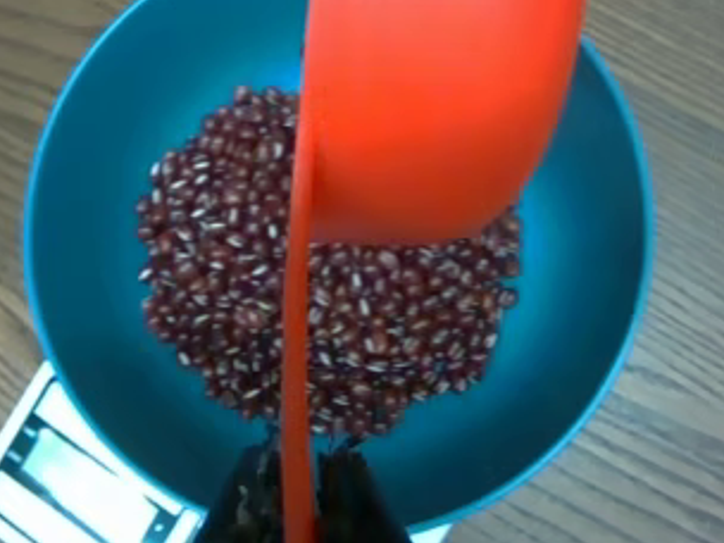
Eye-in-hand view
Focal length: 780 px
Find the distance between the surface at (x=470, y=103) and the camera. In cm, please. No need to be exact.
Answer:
10 centimeters.
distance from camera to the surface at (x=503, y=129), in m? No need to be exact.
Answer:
0.10 meters.
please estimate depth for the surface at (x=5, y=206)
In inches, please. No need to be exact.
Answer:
12 inches.
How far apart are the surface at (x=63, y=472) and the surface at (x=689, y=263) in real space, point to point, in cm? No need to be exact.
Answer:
25 centimeters.
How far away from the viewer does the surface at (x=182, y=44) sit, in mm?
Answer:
236 millimeters.
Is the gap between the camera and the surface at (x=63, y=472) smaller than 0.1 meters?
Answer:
No.
